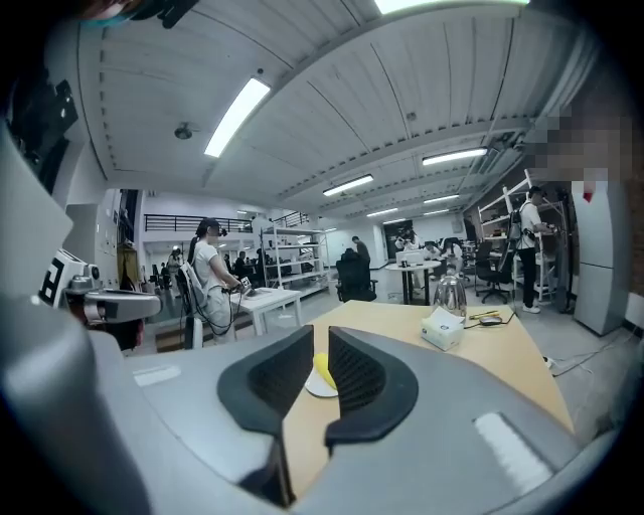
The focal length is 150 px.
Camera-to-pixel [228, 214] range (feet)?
24.0ft
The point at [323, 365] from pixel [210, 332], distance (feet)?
8.1ft
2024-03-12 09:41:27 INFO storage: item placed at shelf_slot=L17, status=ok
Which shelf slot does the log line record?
The log line records shelf slot L17.
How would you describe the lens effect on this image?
Wide fisheye distortion with dark corners
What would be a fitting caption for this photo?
A gripper reaches over a table in a busy workshop where several people are working.
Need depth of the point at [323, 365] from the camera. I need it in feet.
1.3ft
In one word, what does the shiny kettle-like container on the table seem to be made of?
Metal
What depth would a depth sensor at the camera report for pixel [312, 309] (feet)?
10.2ft
